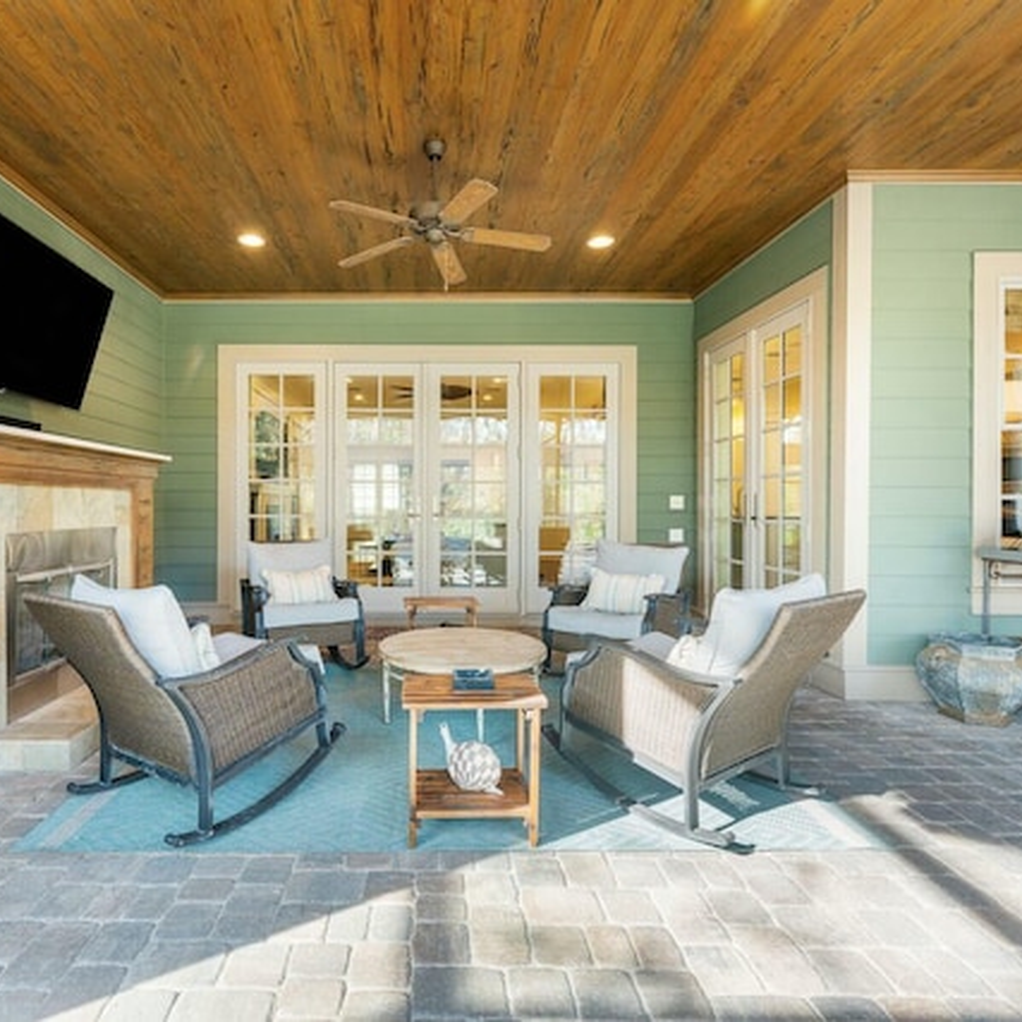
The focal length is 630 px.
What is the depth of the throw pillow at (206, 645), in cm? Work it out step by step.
Endpoints: (199, 621), (213, 669)
Actual size ~ 20.8 cm
Size in pixels = sqrt((213 - 199)**2 + (669 - 621)**2) = 50 px
Distance = focal length * actual size / size in pixels = 630 * 20.8 / 50 = 262.1 cm
